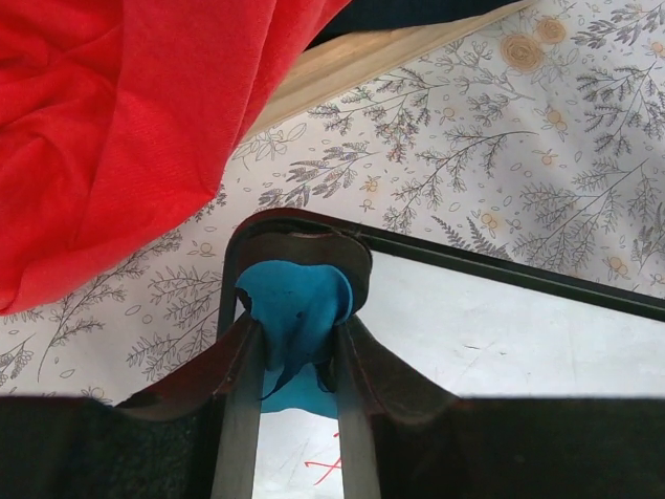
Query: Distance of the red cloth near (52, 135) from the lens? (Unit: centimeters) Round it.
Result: about 24 centimeters
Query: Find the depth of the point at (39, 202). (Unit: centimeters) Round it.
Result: about 24 centimeters
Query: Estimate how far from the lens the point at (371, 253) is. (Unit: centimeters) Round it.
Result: about 13 centimeters
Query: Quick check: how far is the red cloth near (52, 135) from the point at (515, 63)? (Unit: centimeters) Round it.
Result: about 36 centimeters
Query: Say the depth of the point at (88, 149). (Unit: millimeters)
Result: about 247 millimeters
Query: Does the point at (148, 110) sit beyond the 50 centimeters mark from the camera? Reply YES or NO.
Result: NO
